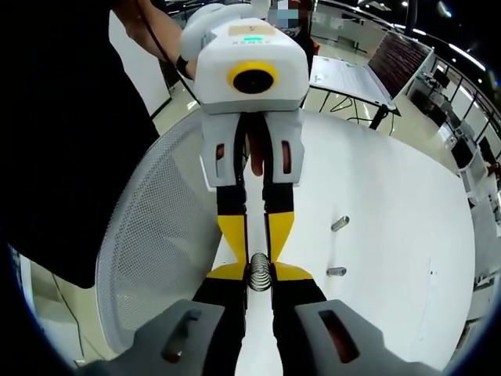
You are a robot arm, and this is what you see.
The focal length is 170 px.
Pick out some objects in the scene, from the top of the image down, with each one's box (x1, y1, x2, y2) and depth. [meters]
1. white desk: [309, 56, 400, 129]; 0.377 m
2. gray mesh basket: [96, 113, 221, 353]; 0.251 m
3. metal cylinder: [331, 215, 350, 232]; 0.264 m
4. metal cylinder: [326, 267, 347, 277]; 0.220 m

